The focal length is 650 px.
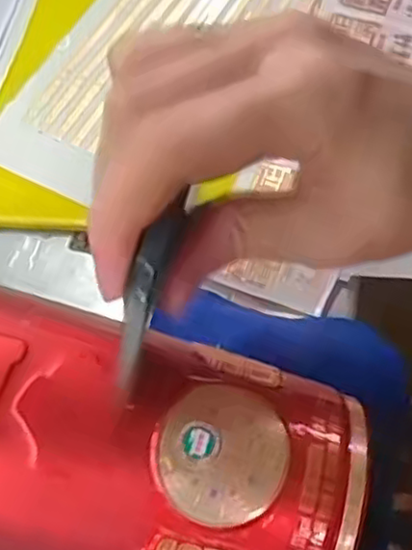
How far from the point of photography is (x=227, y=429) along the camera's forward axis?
19.5cm

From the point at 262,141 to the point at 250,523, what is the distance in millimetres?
107

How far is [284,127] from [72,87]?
0.922 feet

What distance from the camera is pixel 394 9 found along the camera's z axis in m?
0.401

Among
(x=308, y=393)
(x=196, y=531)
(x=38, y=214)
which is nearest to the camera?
(x=196, y=531)

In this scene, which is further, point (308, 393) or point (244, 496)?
point (308, 393)

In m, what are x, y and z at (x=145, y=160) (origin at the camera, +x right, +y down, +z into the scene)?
(-0.014, -0.027, 0.154)

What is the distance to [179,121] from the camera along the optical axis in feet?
0.510

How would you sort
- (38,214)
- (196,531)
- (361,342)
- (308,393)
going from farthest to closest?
1. (38,214)
2. (361,342)
3. (308,393)
4. (196,531)

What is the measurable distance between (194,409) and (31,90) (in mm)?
284

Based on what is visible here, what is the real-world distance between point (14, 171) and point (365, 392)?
0.771 feet

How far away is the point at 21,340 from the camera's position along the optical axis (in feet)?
0.659

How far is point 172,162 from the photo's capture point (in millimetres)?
154

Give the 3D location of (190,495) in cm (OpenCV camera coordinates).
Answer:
(-0.4, 6.1, 18.8)

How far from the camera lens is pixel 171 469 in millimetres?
188

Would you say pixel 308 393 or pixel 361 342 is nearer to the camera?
pixel 308 393

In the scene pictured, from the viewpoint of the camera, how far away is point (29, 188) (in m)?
0.379

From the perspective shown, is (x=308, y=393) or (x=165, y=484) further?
(x=308, y=393)

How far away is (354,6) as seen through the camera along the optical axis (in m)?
0.405

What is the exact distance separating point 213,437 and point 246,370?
30 millimetres

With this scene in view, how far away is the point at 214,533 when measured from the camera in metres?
0.188

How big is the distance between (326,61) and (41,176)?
0.254 metres

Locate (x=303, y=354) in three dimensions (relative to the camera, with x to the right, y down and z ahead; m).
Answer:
(0.041, 0.033, 0.273)
